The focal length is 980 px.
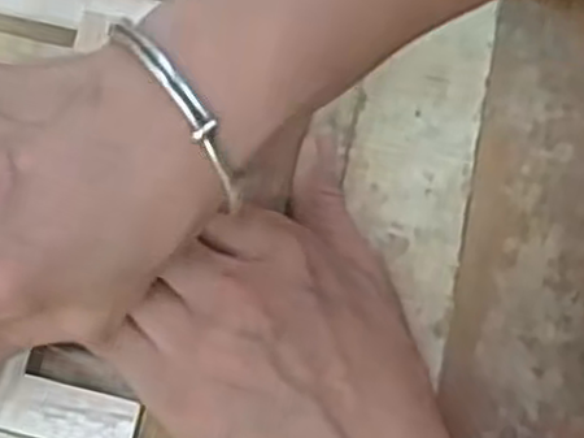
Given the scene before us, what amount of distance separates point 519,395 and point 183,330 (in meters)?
0.138

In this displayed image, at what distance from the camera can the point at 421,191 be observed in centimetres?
35.9

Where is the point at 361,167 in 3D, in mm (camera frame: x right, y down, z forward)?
(25, -19, 360)

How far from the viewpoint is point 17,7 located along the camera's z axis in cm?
35.0

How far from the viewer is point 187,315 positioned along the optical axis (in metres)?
0.292

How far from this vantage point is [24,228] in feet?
0.784

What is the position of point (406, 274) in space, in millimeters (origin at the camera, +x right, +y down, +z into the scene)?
(40, 19, 349)

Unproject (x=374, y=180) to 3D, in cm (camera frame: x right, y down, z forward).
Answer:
(3.0, -1.4, 36.0)

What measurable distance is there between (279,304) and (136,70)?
83 mm

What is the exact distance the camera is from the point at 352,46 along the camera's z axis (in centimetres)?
26.7

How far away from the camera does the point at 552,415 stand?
36.3 centimetres

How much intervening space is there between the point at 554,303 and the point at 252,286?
0.137 meters

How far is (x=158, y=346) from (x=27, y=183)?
0.074 metres

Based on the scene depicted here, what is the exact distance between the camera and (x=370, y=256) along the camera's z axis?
12.86 inches

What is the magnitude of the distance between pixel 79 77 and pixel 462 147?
0.160 m

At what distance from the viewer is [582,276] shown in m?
0.380

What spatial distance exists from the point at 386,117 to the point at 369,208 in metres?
0.036

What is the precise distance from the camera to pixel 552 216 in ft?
1.266
